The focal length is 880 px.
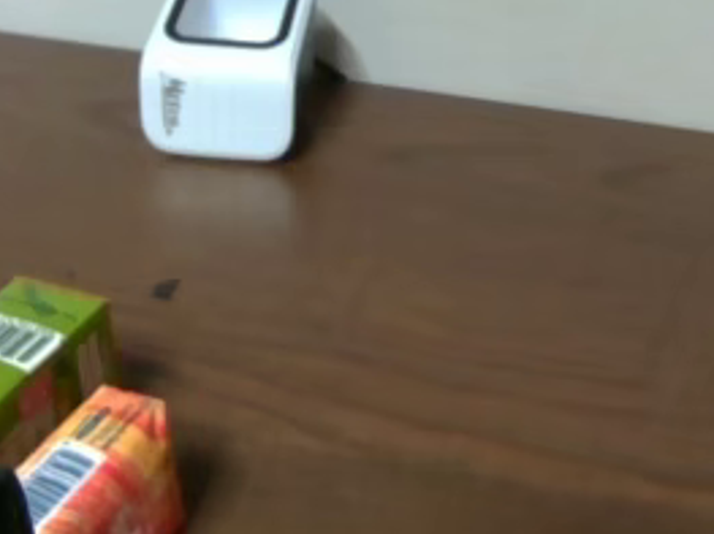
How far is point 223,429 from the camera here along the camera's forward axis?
0.340m

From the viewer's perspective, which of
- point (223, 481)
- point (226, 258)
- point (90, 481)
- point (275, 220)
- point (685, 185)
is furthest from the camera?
point (685, 185)

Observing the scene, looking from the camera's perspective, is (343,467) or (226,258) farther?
(226,258)

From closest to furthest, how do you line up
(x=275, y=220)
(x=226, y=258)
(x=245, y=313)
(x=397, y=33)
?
(x=245, y=313)
(x=226, y=258)
(x=275, y=220)
(x=397, y=33)

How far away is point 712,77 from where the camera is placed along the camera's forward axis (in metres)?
0.549

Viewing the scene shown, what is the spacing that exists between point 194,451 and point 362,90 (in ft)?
1.122

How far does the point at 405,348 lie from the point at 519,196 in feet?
0.490

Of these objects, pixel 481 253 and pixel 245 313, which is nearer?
pixel 245 313

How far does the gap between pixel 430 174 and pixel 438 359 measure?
163 millimetres

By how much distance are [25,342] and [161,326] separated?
10.1cm

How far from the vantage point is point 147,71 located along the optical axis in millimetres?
495

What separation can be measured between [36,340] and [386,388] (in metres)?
0.132

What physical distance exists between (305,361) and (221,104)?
7.40 inches

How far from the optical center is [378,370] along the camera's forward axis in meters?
0.367

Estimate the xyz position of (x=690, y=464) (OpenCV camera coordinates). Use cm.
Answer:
(12.5, 7.4, 32.1)

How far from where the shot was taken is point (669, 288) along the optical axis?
41.5cm

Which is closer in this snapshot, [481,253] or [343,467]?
[343,467]

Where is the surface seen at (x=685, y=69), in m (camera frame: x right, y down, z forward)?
(0.215, -0.130, 0.551)

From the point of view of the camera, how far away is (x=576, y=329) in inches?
15.31

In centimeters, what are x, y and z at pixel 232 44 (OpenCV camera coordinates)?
(-6.9, -12.6, 50.1)

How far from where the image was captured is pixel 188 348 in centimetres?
37.9

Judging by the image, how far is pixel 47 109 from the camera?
57.3 centimetres

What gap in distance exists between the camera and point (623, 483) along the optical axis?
1.033 feet
